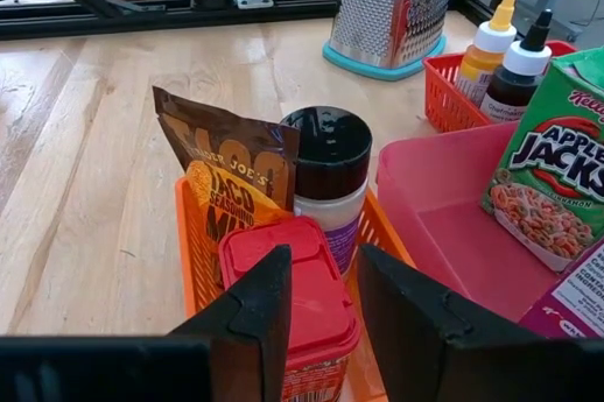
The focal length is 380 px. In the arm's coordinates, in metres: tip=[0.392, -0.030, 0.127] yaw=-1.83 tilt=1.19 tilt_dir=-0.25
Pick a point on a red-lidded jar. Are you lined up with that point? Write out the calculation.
Red-lidded jar: at (324, 328)
Spot straight below the gripper: (318, 331)
Error right in the image ~ 0.003 m
Error up in the image ~ 0.002 m
Image right, in the arm's axes = (cos(yaw), sin(yaw)) = (cos(-1.83), sin(-1.83)) = (-0.256, -0.967)
Image up, in the arm's axes = (-sin(yaw), cos(yaw)) = (0.967, -0.256)
Move = error right * image right + error up * image up = 0.003 * (-0.256, -0.967) + 0.002 * (0.967, -0.256) = (0.001, -0.003) m
New position = tip + move = (0.392, -0.030) + (0.001, -0.003) = (0.393, -0.033) m
Distance to move = sqrt(0.001**2 + (-0.003)**2) = 0.003 m
Lined up (within 0.02 m)? 0.003 < 0.02, so yes
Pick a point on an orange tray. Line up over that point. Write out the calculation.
Orange tray: at (376, 233)
Spot straight below the gripper: (318, 331)
Error right in the image ~ 0.039 m
Error up in the image ~ 0.079 m
Image right, in the arm's axes = (cos(yaw), sin(yaw)) = (cos(-1.83), sin(-1.83)) = (-0.256, -0.967)
Image up, in the arm's axes = (-sin(yaw), cos(yaw)) = (0.967, -0.256)
Move = error right * image right + error up * image up = 0.039 * (-0.256, -0.967) + 0.079 * (0.967, -0.256) = (0.066, -0.058) m
New position = tip + move = (0.392, -0.030) + (0.066, -0.058) = (0.458, -0.088) m
Distance to move = sqrt(0.066**2 + (-0.058)**2) = 0.088 m
Already lined up (within 0.02 m)? 0.088 >= 0.02, so no
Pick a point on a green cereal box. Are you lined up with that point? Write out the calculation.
Green cereal box: at (576, 178)
Spot straight below the gripper: (318, 331)
Error right in the image ~ 0.154 m
Error up in the image ~ 0.097 m
Image right, in the arm's axes = (cos(yaw), sin(yaw)) = (cos(-1.83), sin(-1.83)) = (-0.256, -0.967)
Image up, in the arm's axes = (-sin(yaw), cos(yaw)) = (0.967, -0.256)
Move = error right * image right + error up * image up = 0.154 * (-0.256, -0.967) + 0.097 * (0.967, -0.256) = (0.054, -0.174) m
New position = tip + move = (0.392, -0.030) + (0.054, -0.174) = (0.446, -0.204) m
Distance to move = sqrt(0.054**2 + (-0.174)**2) = 0.182 m
Lined up (within 0.02 m)? 0.182 >= 0.02, so no
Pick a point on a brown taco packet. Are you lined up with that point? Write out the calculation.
Brown taco packet: at (236, 150)
Spot straight below the gripper: (318, 331)
Error right in the image ~ -0.033 m
Error up in the image ~ 0.070 m
Image right, in the arm's axes = (cos(yaw), sin(yaw)) = (cos(-1.83), sin(-1.83)) = (-0.256, -0.967)
Image up, in the arm's axes = (-sin(yaw), cos(yaw)) = (0.967, -0.256)
Move = error right * image right + error up * image up = -0.033 * (-0.256, -0.967) + 0.070 * (0.967, -0.256) = (0.076, 0.014) m
New position = tip + move = (0.392, -0.030) + (0.076, 0.014) = (0.468, -0.016) m
Distance to move = sqrt(0.076**2 + 0.014**2) = 0.077 m
Lined up (within 0.02 m)? 0.077 >= 0.02, so no
